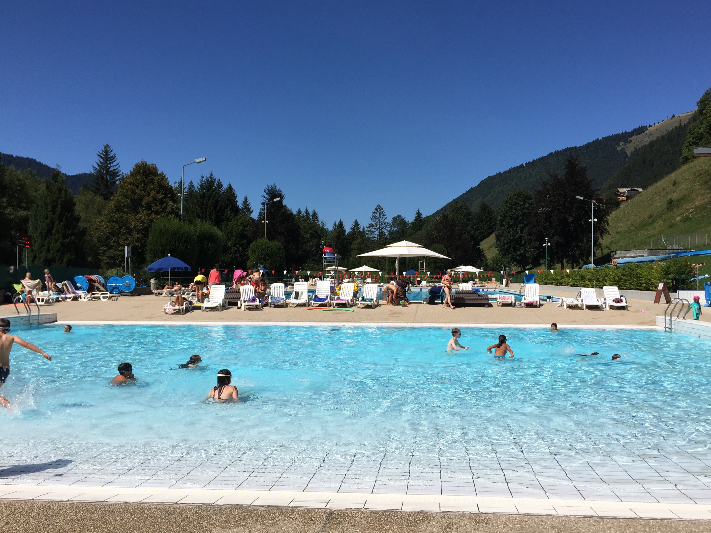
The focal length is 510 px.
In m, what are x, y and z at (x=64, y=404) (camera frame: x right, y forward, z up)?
(-4.40, 7.95, -2.09)

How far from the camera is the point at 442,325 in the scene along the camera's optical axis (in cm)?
1385

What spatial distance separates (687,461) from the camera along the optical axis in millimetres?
4829

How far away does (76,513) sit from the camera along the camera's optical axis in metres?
3.14

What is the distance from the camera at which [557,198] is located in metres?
40.2

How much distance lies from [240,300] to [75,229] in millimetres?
26138

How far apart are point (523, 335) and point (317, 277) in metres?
21.3

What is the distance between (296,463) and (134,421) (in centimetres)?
311

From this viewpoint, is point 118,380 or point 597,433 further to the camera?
point 118,380

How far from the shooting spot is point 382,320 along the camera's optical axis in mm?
14860

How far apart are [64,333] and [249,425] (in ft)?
31.9

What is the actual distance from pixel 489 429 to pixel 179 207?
43182mm

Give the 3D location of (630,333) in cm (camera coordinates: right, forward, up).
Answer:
(705, 1279, -172)

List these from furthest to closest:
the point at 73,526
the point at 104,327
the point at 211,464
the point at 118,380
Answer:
the point at 104,327 → the point at 118,380 → the point at 211,464 → the point at 73,526

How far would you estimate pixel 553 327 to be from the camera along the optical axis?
13035 mm

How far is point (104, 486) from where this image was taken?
3.93 m

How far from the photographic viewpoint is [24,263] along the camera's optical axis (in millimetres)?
32663

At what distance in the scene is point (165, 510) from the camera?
315 centimetres

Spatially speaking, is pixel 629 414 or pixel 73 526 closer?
pixel 73 526

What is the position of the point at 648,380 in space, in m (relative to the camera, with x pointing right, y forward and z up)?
(5.09, 8.70, -1.99)

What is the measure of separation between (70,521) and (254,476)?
1.54 metres

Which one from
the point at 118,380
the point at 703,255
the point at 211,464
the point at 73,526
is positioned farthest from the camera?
the point at 703,255

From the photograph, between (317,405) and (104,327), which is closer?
(317,405)
